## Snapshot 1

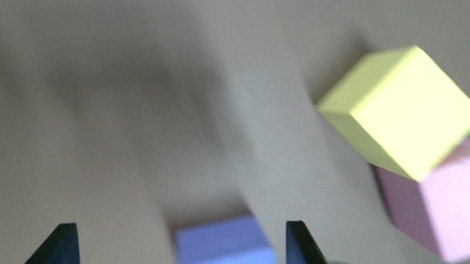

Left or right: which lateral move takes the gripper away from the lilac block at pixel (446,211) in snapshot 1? left
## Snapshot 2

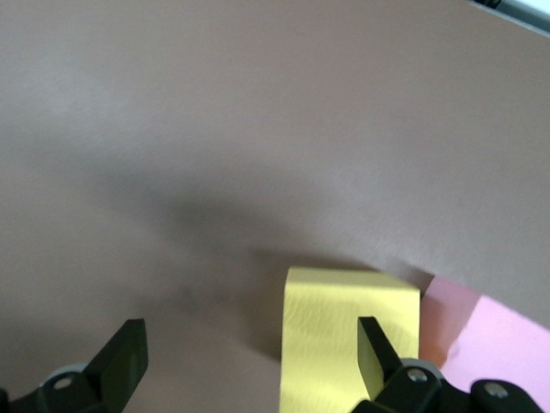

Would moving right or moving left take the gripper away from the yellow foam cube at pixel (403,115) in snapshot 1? left
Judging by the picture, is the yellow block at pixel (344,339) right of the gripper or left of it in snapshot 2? right
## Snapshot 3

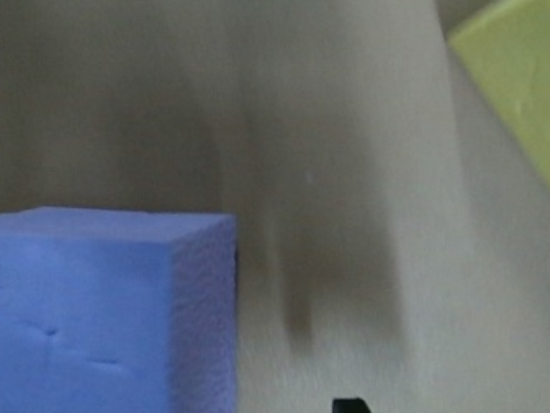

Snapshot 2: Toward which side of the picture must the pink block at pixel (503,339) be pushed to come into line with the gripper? left
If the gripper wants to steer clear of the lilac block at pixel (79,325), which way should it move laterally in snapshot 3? right
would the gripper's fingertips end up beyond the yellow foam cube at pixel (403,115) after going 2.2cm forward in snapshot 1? no
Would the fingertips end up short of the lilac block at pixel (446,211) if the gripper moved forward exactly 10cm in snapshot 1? no
